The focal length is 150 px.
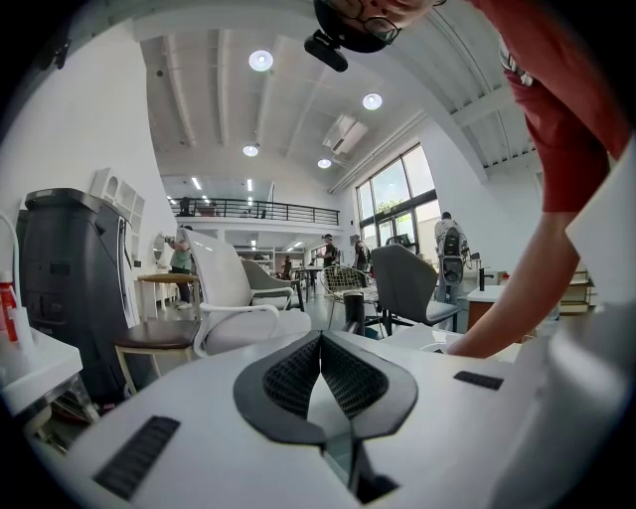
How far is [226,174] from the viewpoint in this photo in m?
4.173

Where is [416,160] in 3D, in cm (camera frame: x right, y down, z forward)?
(256.7, -250.9, 310.6)

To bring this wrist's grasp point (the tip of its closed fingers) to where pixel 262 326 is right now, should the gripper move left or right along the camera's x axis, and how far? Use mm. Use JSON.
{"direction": "left", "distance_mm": 239}

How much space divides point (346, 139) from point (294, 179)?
226.5 cm

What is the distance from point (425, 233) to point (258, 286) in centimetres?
394.1

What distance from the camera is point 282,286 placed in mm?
1020

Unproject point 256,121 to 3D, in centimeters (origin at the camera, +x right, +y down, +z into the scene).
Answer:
(-178.3, -391.7, 329.8)

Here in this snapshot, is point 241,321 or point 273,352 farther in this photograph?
point 241,321

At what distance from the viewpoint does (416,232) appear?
3474mm

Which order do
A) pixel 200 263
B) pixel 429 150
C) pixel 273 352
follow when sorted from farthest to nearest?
pixel 429 150, pixel 200 263, pixel 273 352

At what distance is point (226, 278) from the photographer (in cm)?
68.9

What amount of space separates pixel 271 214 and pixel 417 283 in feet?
17.789

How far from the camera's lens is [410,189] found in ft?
11.245

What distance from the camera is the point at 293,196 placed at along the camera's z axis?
529.3 cm

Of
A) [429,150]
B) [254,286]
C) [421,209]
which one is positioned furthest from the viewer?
[421,209]

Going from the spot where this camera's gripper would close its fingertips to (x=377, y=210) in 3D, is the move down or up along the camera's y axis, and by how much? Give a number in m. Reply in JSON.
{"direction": "up", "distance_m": 1.595}

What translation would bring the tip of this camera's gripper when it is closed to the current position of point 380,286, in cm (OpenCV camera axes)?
(40.0, 14.7, 82.9)

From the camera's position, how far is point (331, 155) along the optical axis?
4.700m

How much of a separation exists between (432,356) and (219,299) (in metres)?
0.710

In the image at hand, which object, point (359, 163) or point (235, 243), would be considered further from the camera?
point (235, 243)

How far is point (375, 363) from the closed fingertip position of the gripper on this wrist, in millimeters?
52

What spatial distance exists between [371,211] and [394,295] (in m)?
4.661

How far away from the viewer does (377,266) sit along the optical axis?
0.911 meters

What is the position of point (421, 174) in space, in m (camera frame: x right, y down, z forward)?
(2.612, -2.078, 3.072)

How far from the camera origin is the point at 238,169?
168.16 inches

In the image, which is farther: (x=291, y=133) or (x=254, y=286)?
(x=291, y=133)

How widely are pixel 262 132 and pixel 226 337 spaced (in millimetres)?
5361
